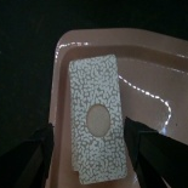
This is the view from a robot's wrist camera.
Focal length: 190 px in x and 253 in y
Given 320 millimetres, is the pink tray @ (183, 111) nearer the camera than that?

yes

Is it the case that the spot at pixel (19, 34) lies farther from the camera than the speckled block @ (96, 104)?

yes

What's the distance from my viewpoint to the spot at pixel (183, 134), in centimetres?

Maybe 19.6 centimetres.

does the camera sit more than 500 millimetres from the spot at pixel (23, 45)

no

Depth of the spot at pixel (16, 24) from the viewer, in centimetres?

That's 21.1 centimetres.

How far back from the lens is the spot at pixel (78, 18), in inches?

It's 8.4 inches away.

